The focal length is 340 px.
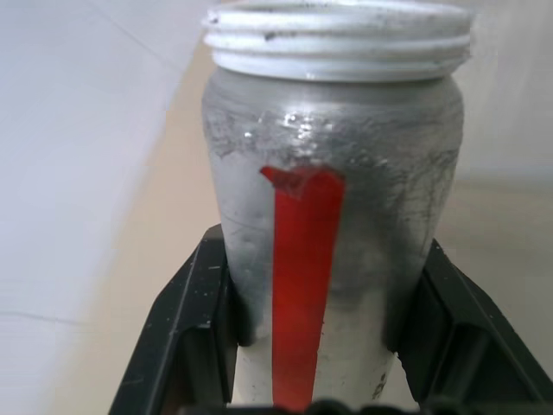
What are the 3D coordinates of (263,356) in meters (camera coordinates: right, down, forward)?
(-0.003, 0.032, 0.074)

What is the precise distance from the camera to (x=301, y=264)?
0.185ft

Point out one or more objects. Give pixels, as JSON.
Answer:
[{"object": "jar", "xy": [337, 172]}]

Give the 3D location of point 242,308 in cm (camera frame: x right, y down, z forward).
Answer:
(-0.7, 2.1, 7.0)

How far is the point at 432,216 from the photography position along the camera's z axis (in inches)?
2.34

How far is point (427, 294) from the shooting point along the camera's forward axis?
2.56 inches

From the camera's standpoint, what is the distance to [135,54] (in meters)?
0.499

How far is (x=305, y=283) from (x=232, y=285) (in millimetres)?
19

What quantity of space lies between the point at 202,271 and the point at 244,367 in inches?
1.19

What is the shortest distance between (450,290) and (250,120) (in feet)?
0.159

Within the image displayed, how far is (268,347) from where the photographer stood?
2.80 inches

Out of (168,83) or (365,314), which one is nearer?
(365,314)

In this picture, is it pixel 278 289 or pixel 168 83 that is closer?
pixel 278 289

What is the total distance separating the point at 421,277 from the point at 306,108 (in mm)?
41

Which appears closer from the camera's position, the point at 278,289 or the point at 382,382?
the point at 278,289

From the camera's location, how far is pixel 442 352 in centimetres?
6.2

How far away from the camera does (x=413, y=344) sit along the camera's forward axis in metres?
0.070

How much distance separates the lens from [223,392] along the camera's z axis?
6.7 centimetres
